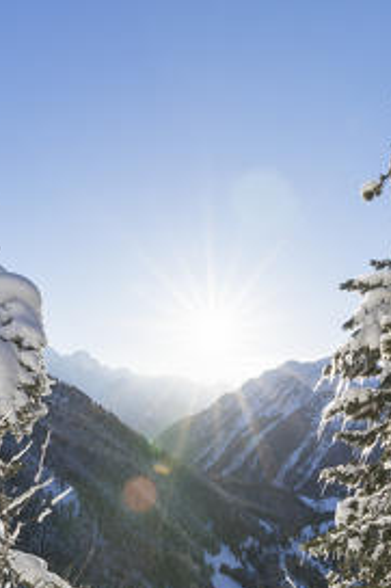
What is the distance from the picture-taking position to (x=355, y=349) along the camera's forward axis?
5521mm

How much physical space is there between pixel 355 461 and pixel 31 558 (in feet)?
13.3

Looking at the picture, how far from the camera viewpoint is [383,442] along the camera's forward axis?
5.41m

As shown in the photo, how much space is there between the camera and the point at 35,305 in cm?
718

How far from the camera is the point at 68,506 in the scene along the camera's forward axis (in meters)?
68.9

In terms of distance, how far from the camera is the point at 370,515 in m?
4.78

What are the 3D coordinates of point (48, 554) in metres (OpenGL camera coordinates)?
(-13.61, -24.09, -58.19)

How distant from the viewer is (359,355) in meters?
5.80

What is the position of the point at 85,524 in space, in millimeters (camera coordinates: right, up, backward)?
(-12885, -26937, -74099)

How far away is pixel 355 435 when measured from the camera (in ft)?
19.2

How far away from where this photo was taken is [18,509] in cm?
758

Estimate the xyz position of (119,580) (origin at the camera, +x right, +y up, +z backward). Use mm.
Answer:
(-8403, -31776, -69439)

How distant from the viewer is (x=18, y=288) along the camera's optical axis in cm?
718
